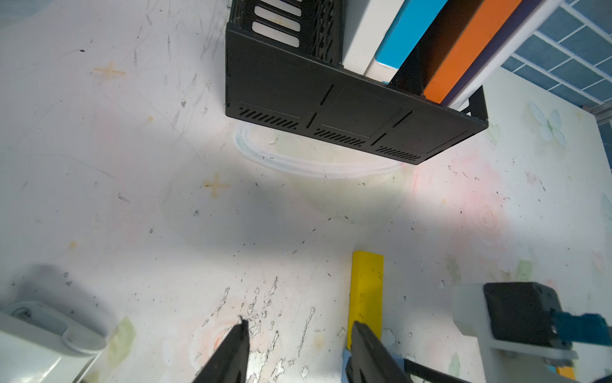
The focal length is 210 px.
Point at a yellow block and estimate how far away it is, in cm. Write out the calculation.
Position in the image: (366, 274)
Edge pixels: (349, 300), (381, 302)
Size in the image = sqrt((381 - 349)**2 + (302 - 300)**2) = 32 px
Physical size ~ 3.3 cm
Depth = focal length * physical size / size in the image = 210 * 3.3 / 32 = 21.7 cm
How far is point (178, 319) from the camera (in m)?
0.175
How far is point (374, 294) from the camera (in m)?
0.217
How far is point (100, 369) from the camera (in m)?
0.154
